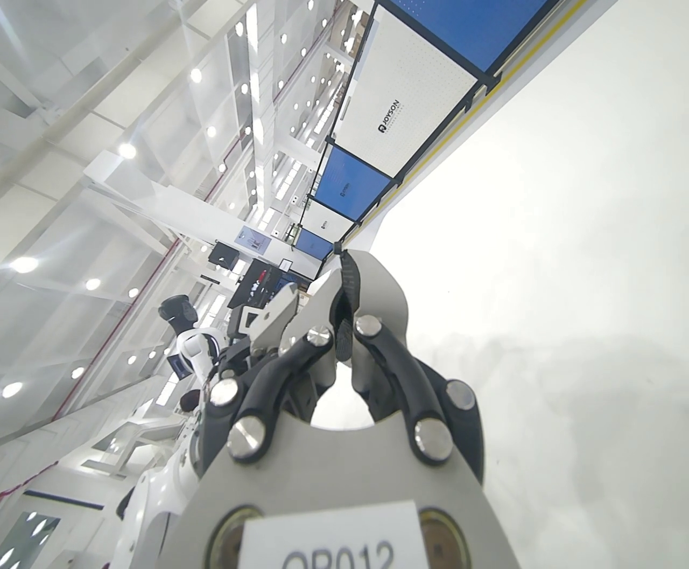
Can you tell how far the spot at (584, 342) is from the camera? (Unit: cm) approximately 14.7 centimetres
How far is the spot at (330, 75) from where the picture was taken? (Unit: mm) approximately 6644 millimetres
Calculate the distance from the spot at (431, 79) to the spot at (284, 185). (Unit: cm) approximately 530.6 centimetres
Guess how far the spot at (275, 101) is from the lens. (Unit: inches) approximately 253.0 inches
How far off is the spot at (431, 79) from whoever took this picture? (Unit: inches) approximately 79.4 inches
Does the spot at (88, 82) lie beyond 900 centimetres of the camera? no
